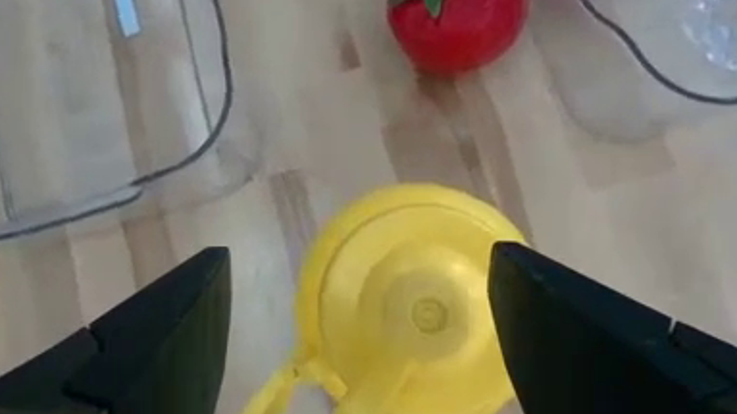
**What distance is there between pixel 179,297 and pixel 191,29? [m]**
0.287 metres

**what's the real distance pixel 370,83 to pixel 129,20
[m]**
0.142 metres

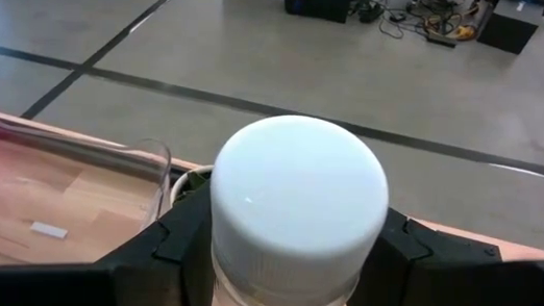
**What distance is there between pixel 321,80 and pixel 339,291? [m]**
2.070 metres

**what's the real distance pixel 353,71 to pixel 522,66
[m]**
1.202 metres

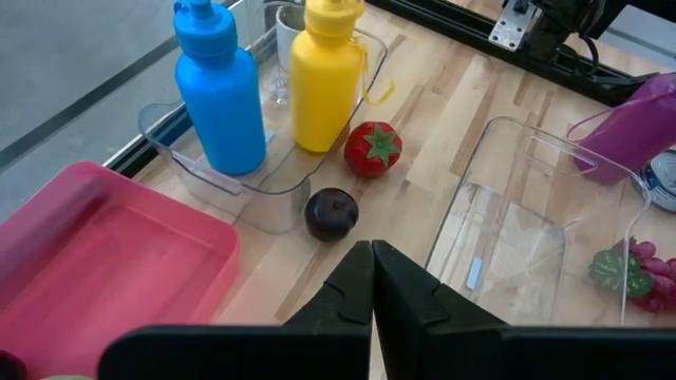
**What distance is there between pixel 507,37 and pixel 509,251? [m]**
0.401 metres

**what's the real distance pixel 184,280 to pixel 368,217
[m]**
0.207 metres

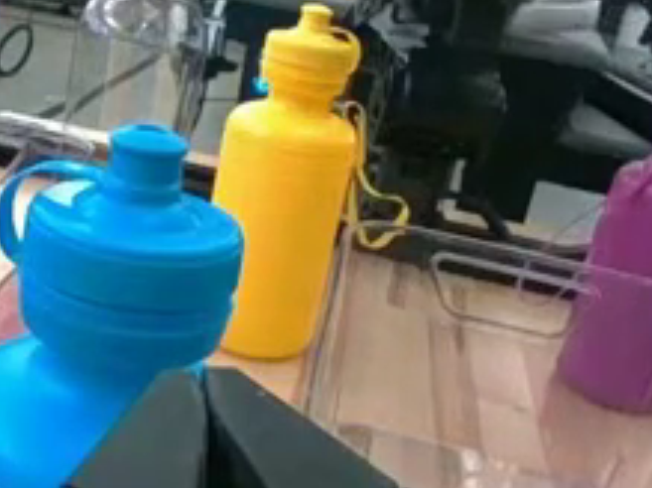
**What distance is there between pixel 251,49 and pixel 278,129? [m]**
0.666 metres

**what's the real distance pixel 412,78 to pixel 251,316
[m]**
0.250 metres

